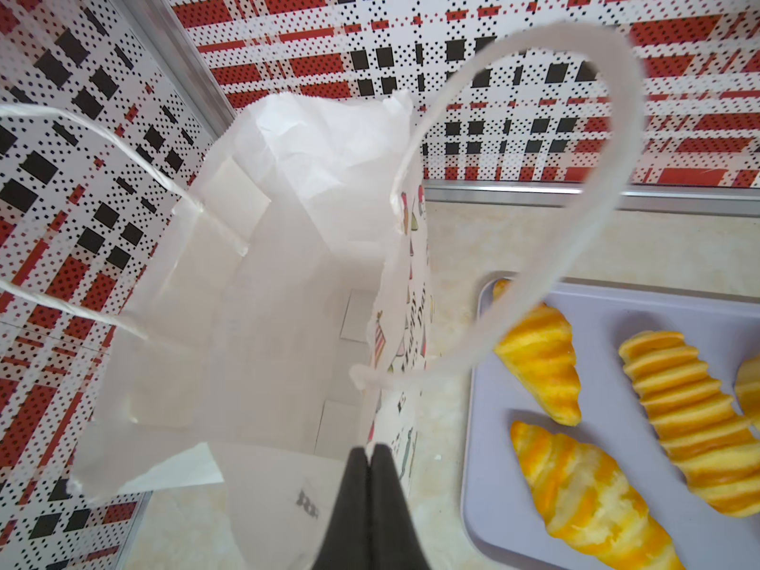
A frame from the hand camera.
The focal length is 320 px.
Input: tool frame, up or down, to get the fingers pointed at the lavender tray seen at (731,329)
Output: The gripper should go down.
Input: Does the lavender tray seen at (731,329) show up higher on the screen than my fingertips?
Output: Yep.
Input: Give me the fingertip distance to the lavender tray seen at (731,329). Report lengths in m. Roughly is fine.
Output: I estimate 0.44 m.
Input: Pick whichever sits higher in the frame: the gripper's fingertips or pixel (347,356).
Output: Pixel (347,356) is higher in the frame.
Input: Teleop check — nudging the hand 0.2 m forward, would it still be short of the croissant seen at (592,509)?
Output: nope
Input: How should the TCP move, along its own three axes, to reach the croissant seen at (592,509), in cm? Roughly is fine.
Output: It's 18 cm to the right, 18 cm down and 9 cm forward in the gripper's frame.
